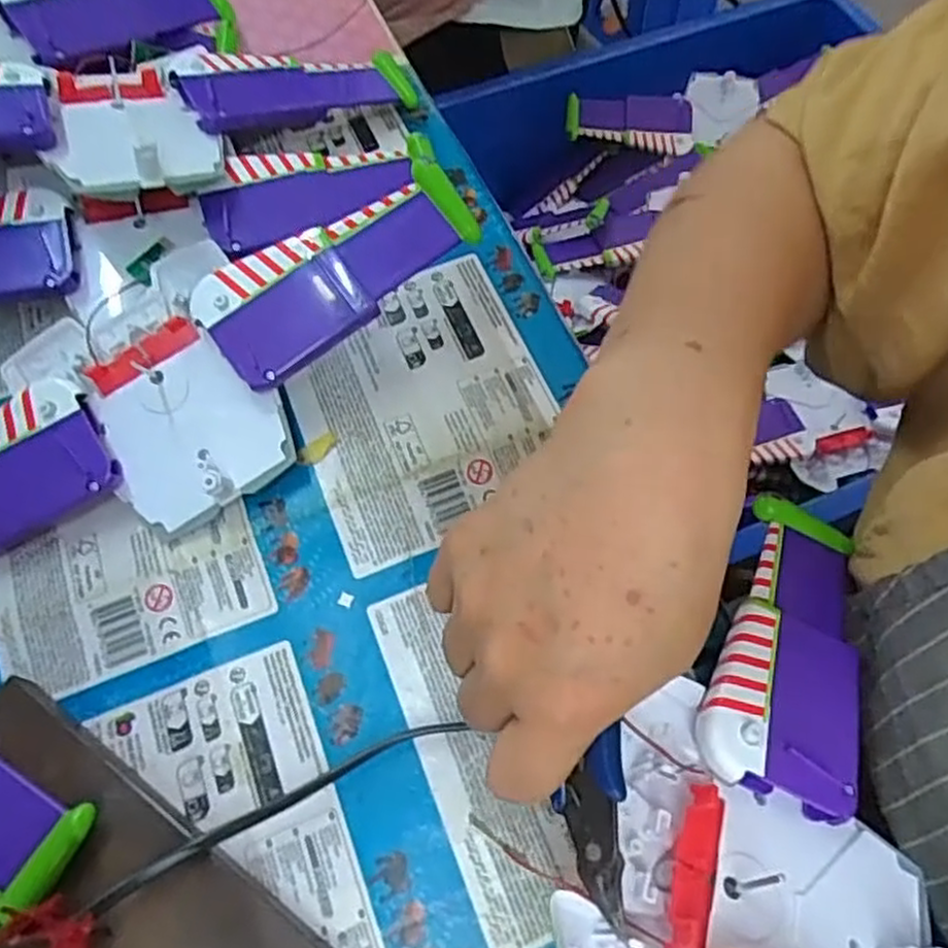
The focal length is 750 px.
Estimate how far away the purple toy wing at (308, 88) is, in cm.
39.5
